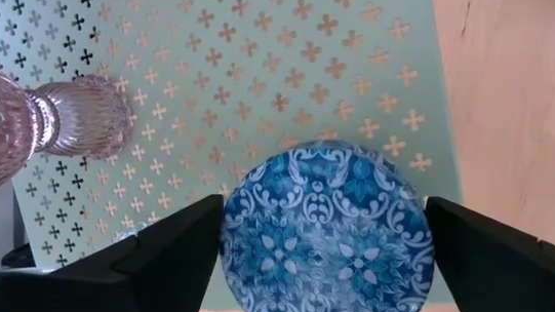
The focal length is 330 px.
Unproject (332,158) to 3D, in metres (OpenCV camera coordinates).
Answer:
(0.016, 0.001, 0.097)

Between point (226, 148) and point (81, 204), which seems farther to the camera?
point (81, 204)

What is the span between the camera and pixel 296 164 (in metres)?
0.100

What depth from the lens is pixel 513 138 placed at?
0.230 metres

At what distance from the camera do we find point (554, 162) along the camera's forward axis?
0.736 feet

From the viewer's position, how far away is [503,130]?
0.759 feet

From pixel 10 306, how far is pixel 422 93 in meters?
0.126

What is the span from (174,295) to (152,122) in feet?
0.343

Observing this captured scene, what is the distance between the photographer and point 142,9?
154 millimetres

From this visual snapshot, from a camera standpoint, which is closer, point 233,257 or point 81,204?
point 233,257

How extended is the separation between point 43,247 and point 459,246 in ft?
0.675

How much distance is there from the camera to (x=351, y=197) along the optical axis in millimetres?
96

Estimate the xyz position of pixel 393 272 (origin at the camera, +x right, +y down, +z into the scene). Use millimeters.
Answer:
(34, 34, 95)

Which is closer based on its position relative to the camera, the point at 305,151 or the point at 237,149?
the point at 305,151

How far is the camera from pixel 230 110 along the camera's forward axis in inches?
5.87

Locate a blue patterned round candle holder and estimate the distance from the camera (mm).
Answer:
[326,236], 100 mm

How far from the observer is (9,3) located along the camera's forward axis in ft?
0.554

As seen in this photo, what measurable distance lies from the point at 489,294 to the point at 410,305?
1.00 inches
